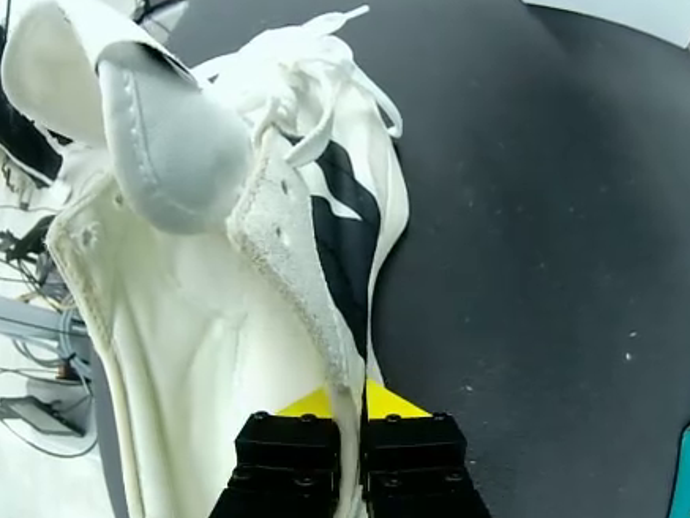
**If I'm looking through this camera, how far away is the spot at 389,270, in millimeters? A rough figure will do. Return JSON.**
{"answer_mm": 171}

**Check which of the spot at 166,43 and the spot at 553,370 is farther from the camera. Return JSON.**
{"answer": "spot at 166,43"}

**Which one is closer up, the spot at 600,119 or the spot at 542,11? Return JSON.**
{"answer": "spot at 600,119"}

